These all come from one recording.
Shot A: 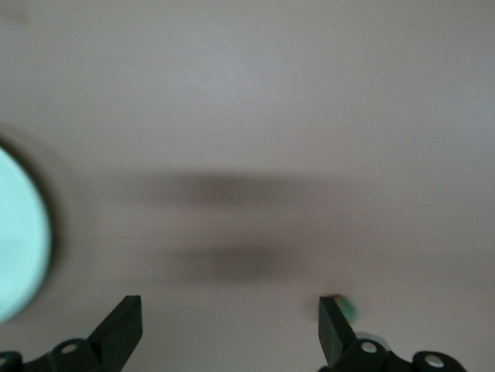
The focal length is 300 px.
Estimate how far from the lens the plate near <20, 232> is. 27.2 centimeters
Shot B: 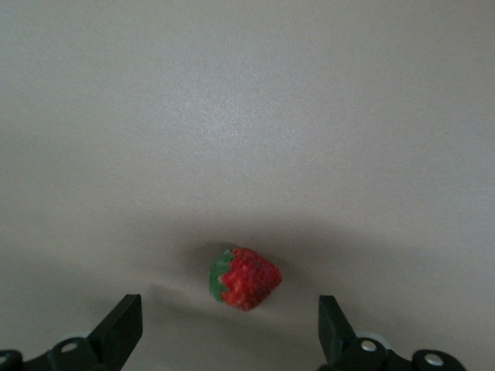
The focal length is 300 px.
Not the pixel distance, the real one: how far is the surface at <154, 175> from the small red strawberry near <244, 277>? 7.7 centimeters
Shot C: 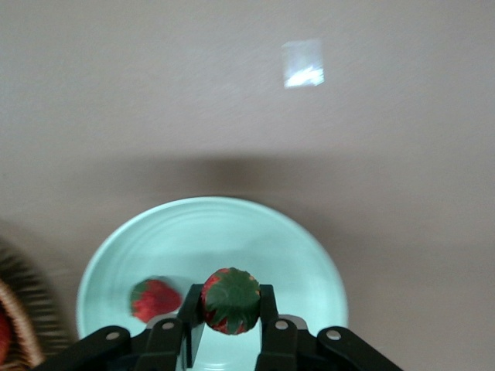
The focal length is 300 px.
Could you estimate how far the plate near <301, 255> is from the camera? 22.7 centimeters
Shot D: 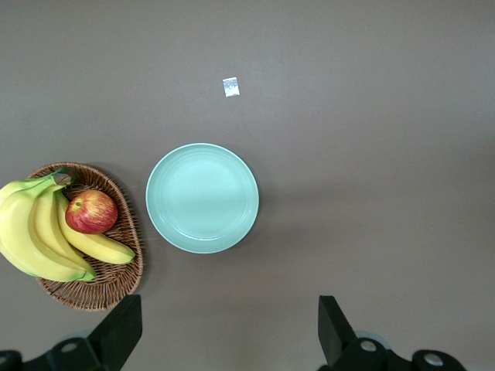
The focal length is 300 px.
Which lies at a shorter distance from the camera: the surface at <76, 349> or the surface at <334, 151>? The surface at <76, 349>
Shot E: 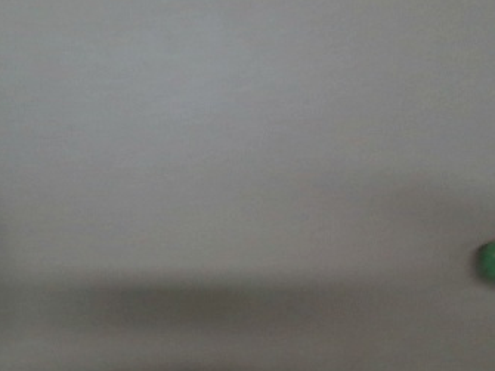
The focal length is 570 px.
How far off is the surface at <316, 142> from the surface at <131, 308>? 15.8 centimeters
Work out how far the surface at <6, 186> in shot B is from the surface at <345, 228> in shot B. 19.9 centimeters
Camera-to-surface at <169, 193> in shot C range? 22.7 centimeters
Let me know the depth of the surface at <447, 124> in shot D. 52.0 centimeters
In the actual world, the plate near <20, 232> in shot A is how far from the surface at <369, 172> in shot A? 33.3 centimeters
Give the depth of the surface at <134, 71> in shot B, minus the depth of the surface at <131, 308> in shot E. -18.6 centimeters
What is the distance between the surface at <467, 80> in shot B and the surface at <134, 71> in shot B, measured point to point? 18.6 centimeters
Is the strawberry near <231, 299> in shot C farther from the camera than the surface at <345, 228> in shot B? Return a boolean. False
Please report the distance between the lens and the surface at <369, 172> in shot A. 29.4 centimeters
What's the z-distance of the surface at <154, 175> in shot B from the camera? 17.2 centimeters
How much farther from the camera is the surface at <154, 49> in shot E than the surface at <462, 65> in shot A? 7.4 centimeters
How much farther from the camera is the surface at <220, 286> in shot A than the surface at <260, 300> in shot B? 15.2 centimeters
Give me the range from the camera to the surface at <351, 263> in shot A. 31.3 centimeters
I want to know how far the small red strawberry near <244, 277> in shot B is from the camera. 14.7 centimeters
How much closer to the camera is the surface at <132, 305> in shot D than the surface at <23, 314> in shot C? 7.3 centimeters
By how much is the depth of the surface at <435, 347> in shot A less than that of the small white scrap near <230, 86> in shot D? 17.0 centimeters
